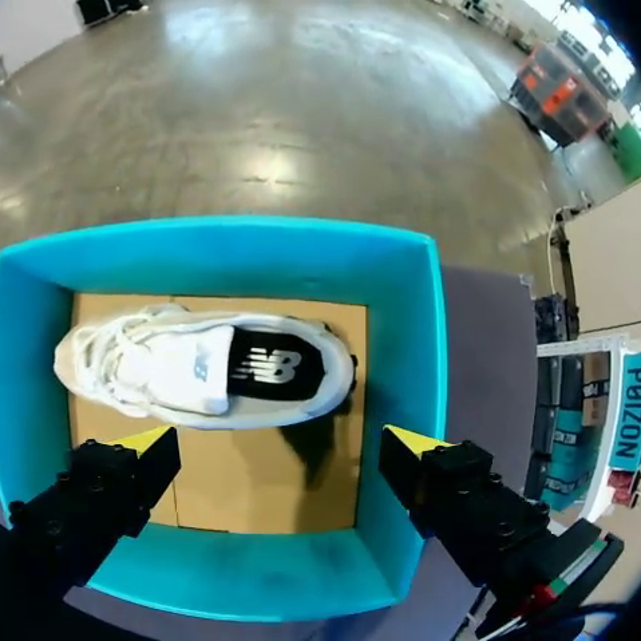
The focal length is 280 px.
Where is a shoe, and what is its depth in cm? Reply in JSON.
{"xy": [216, 370], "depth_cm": 17.5}
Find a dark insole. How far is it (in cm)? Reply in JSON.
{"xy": [272, 365], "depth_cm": 24.3}
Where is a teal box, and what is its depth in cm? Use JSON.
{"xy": [329, 249], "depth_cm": 18.9}
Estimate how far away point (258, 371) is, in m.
0.243
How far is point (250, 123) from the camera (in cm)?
123.5
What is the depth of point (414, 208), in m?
1.209
